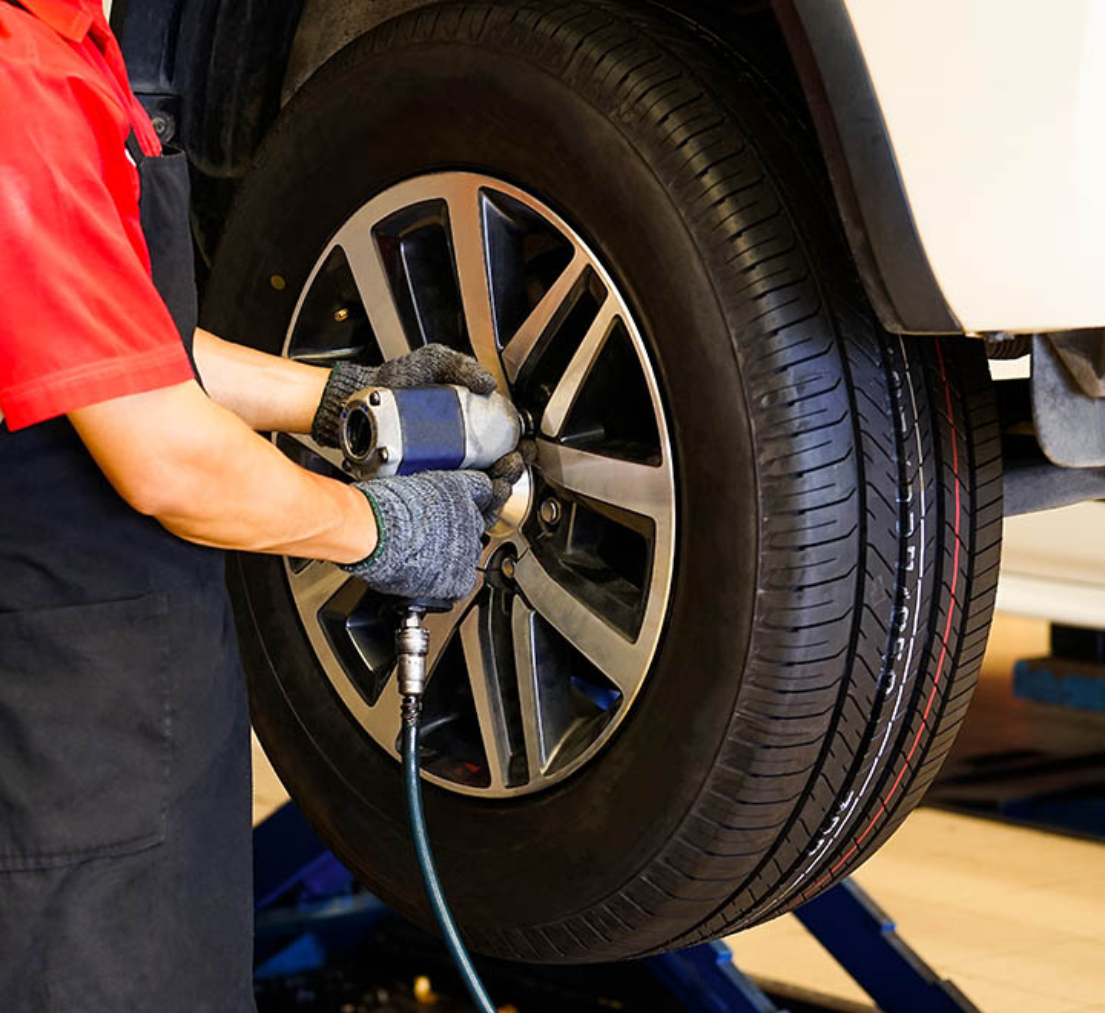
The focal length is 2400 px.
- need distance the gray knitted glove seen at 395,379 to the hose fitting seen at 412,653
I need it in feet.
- roughly 0.7 feet
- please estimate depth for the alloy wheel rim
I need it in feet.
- roughly 6.1 feet
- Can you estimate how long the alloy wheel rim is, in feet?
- roughly 1.6 feet
